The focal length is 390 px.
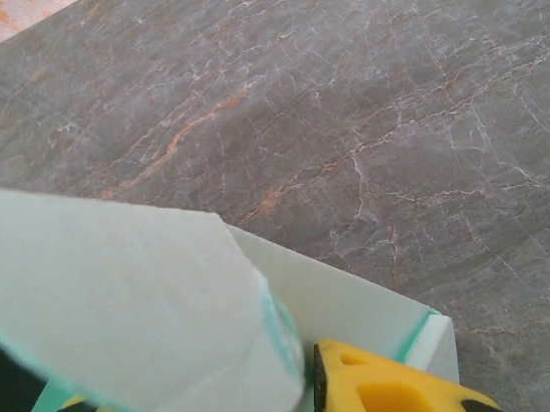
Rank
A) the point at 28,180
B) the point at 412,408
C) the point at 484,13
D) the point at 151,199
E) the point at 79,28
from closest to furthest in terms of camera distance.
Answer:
the point at 412,408, the point at 484,13, the point at 151,199, the point at 28,180, the point at 79,28

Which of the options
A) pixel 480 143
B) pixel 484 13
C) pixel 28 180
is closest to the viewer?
pixel 480 143

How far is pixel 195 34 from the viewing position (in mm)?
365

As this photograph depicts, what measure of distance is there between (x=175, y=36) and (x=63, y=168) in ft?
0.56

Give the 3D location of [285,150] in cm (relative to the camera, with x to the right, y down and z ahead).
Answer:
(0.7, -3.7, 26.5)

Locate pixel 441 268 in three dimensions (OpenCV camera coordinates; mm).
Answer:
(83, 31, 193)

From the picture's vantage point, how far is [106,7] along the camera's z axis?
1.556 ft

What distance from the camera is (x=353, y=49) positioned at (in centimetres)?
27.1

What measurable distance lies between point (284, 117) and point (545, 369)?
0.674 feet

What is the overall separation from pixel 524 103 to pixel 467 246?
3.29 inches

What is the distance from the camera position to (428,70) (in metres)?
0.24

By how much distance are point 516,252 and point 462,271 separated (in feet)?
0.08

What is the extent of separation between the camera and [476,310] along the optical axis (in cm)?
17.9

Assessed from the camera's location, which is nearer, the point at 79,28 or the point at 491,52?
the point at 491,52

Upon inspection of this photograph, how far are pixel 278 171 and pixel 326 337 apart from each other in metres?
0.18

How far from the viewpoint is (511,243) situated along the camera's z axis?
0.598 ft

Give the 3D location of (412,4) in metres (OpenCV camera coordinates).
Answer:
(0.093, -0.136, 0.261)

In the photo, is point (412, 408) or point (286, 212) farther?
point (286, 212)

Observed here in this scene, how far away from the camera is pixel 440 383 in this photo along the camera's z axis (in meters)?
0.07

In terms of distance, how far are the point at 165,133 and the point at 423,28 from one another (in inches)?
8.35

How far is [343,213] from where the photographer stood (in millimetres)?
229

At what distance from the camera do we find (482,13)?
23.4 cm

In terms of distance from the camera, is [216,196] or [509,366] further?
[216,196]
